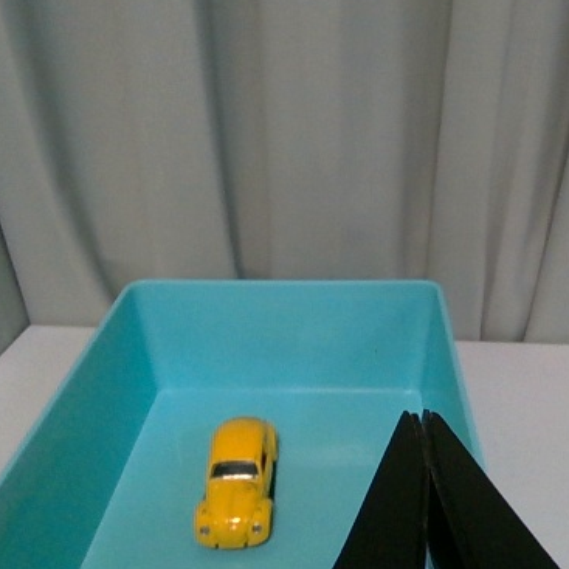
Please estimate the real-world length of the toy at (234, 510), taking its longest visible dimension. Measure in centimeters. 8.9 cm
